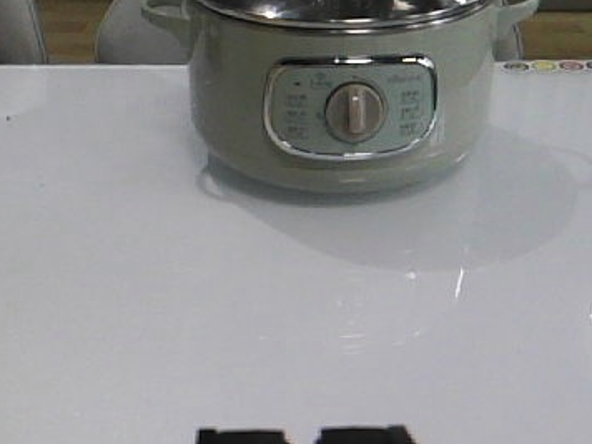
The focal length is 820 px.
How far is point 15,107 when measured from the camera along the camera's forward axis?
0.794 metres

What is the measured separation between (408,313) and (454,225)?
4.64 inches

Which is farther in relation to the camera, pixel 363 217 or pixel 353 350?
pixel 363 217

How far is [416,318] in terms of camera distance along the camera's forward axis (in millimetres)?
505

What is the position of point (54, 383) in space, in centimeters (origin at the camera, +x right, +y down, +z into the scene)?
(-13.8, 9.2, 46.4)

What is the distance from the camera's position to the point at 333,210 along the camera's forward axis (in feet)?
2.050

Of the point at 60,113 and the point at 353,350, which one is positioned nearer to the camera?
the point at 353,350

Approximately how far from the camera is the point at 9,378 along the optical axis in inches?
18.47

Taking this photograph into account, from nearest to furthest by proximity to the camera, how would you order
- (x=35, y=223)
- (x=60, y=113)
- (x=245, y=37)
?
(x=245, y=37) < (x=35, y=223) < (x=60, y=113)

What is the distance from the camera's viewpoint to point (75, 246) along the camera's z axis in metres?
0.587

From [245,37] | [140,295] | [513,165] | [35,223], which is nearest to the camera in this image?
[140,295]

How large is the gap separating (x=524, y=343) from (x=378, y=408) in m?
0.106

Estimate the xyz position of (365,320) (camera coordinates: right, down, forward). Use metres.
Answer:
(0.043, 0.061, 0.504)

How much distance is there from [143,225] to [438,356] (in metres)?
0.251

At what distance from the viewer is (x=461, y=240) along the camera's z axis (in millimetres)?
585

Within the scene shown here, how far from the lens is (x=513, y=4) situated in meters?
0.675

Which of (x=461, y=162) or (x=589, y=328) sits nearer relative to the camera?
(x=589, y=328)

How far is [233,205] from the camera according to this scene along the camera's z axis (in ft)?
2.082

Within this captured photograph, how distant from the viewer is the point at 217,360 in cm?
47.7

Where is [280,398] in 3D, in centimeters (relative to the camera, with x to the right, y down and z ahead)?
(-0.9, 9.7, 44.7)

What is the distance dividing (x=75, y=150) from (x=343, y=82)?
27.7cm

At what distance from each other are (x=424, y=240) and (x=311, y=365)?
0.159 m

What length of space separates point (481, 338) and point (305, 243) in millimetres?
153
